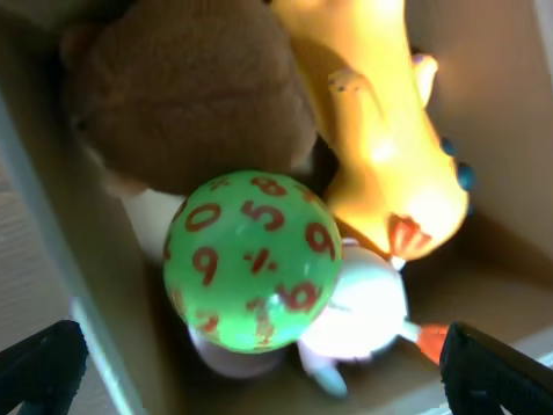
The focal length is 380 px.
Input: If you removed whichever of the white toy at (361, 324) or the green ball is further left in the image, which would remain?
1) the white toy
2) the green ball
Output: 1
Input: Counting objects from the left edge of the photo, would the yellow toy at (397, 196) be counted before the green ball?
1) no
2) yes
Output: 1
Input: If a sheet slid horizontally across the camera's lens and covered the yellow toy at (397, 196) before the brown plush, which side did it come in from, left or right?
1) left
2) right
Output: 2
Input: Were the brown plush swapped with the white toy at (361, 324), would the brown plush move toward the left side of the frame?
1) yes
2) no
Output: 2
